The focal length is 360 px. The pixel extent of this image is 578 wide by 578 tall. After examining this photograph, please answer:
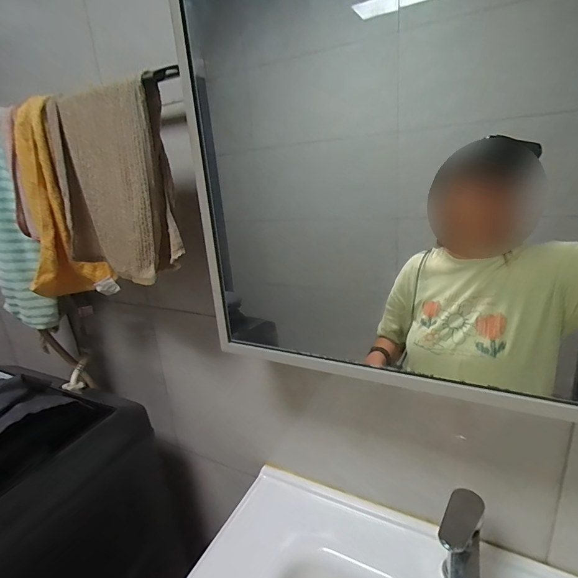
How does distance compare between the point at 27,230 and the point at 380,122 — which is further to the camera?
the point at 380,122

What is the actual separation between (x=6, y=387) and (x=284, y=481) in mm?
505

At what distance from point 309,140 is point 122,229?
1106mm

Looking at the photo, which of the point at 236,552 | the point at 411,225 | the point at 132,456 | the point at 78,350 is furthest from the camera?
the point at 411,225

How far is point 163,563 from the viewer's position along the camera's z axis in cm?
69.4

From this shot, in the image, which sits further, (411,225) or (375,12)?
(411,225)

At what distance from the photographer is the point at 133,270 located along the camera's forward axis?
0.55 m

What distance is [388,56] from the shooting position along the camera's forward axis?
3.989 feet

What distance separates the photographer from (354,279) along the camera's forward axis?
1.80 metres

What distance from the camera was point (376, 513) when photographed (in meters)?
0.65

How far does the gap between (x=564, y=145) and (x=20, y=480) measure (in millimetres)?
1614

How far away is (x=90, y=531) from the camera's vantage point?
0.62 metres

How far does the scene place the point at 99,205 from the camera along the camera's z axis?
498 millimetres

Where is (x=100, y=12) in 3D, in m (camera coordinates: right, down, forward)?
(-0.241, -0.354, 0.460)

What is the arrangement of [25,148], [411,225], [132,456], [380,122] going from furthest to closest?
[411,225] > [380,122] > [132,456] > [25,148]

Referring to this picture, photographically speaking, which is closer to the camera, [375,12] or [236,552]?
[236,552]

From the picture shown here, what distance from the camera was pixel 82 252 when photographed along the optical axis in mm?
535

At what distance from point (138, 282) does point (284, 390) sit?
1.464ft

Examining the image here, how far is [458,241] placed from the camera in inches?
32.19

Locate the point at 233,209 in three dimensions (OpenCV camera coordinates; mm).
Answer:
(-245, -349, 1582)

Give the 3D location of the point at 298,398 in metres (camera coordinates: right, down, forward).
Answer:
(0.021, 0.258, 0.845)

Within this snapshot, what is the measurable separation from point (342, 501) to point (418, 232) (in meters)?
1.23

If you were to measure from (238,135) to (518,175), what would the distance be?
3.122 ft
